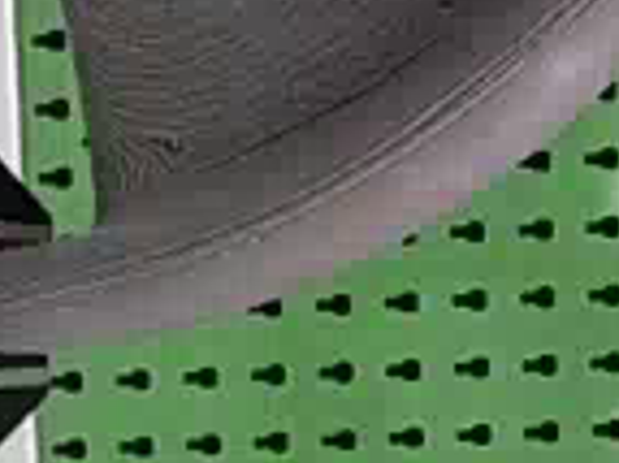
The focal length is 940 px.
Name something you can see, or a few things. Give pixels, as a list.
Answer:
- wheel (370,183)

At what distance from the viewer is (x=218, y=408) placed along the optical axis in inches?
27.46

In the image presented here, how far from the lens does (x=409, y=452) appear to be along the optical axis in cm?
68.0

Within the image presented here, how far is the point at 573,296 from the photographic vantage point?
670mm

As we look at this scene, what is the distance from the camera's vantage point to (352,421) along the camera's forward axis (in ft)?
2.250

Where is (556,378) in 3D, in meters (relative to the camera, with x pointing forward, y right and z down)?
(0.669, 0.183, 0.108)

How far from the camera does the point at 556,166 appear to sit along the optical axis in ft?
2.220

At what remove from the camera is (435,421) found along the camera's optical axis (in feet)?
2.227

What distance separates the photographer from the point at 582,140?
675 millimetres

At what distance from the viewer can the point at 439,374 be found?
0.679 m
